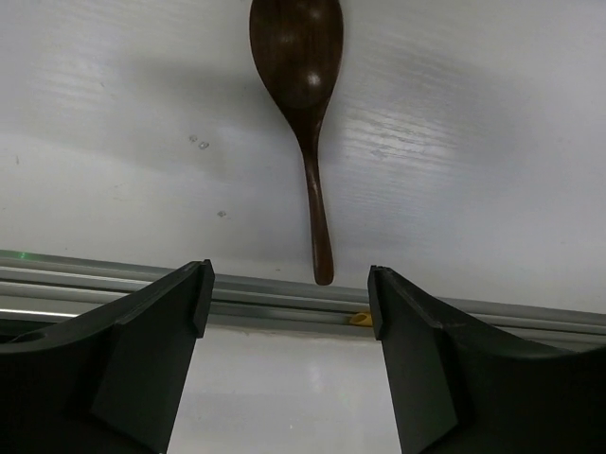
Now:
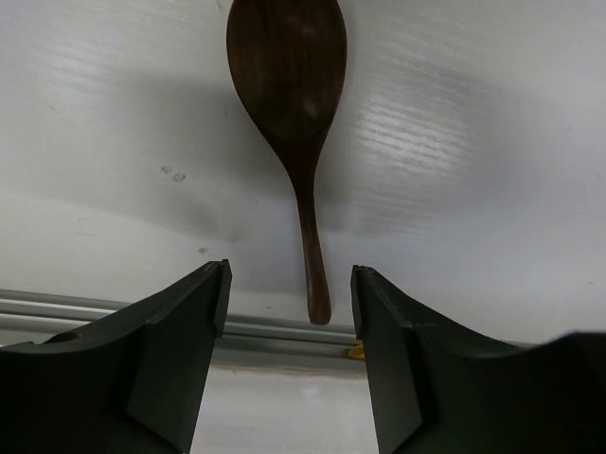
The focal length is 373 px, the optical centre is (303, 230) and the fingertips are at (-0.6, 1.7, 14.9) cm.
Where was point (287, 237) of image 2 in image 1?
[296, 204]
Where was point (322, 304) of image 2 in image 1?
[325, 264]
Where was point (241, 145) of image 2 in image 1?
[257, 116]
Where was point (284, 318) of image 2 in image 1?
[292, 280]
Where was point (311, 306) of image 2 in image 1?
[316, 268]
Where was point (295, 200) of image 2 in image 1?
[303, 166]
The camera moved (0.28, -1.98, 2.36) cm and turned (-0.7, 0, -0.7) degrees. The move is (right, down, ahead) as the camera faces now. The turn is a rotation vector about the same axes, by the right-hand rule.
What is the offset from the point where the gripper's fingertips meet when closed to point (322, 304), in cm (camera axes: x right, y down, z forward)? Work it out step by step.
Match in image 1: (325, 264)
Lens distortion: small
Without the rotation = (325, 264) rotated by (0.7, 0, 0.7) degrees = (325, 260)
Parallax in y = 260 - 304 = -44 px
Pixels from centre = 260 - 230 = 30 px
Depth = (focal length * move down - pixels from centre * move ahead) / parallax = (373 * (-1.98) - 30 * 2.36) / (-44) = (-738.54 - 70.8) / (-44) = -809.34 / (-44) = 18.4 cm
Right of the camera = (x - centre x) * depth / focal length = (322 - 303) * 18.4 / 373 = 0.9 cm
Down from the camera = (y - centre y) * depth / focal length = (304 - 230) * 18.4 / 373 = 3.7 cm
Offset = (right, down, depth) - fingertips = (0.9, 3.7, 18.4) - (-0.6, 1.7, 14.9) = (1.5, 2.0, 3.5) cm
Between the fingers? no
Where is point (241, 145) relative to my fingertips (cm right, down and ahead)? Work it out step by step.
Match in image 1: (257, 116)
Lens distortion: small
Without the rotation = (257, 116) rotated by (0.7, 0, 0.7) degrees = (258, 110)
Parallax in y = 110 - 145 = -35 px
Pixels from centre = 110 - 230 = -120 px
Depth = (focal length * move down - pixels from centre * move ahead) / parallax = (373 * (-1.98) - (-120) * 2.36) / (-35) = (-738.54 - (-283.2)) / (-35) = -455.34 / (-35) = 13.0 cm
Right of the camera = (x - centre x) * depth / focal length = (241 - 303) * 13.0 / 373 = -2.2 cm
Down from the camera = (y - centre y) * depth / focal length = (145 - 230) * 13.0 / 373 = -3.0 cm
Offset = (right, down, depth) - fingertips = (-2.2, -3.0, 13.0) - (-0.6, 1.7, 14.9) = (-1.6, -4.7, -1.9) cm
Between the fingers? no
